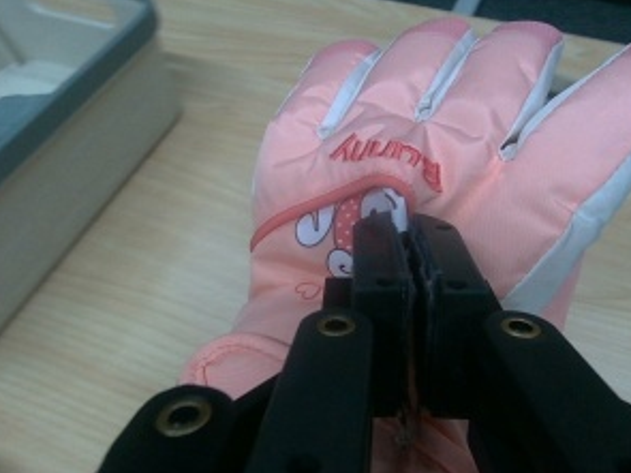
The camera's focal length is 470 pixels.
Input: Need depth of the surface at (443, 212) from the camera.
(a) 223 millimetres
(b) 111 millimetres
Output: (b) 111 millimetres
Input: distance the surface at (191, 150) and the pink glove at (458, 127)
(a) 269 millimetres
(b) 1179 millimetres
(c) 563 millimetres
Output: (a) 269 millimetres
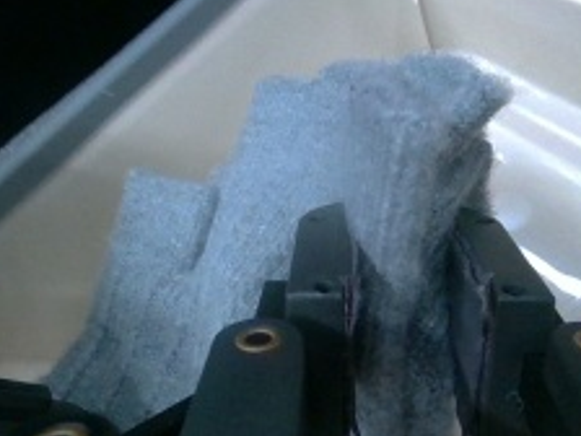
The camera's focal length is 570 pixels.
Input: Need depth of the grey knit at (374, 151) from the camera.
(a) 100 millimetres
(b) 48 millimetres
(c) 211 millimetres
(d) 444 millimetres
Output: (a) 100 millimetres
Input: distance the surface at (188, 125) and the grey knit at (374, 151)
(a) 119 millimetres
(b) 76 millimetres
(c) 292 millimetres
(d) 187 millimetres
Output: (a) 119 millimetres
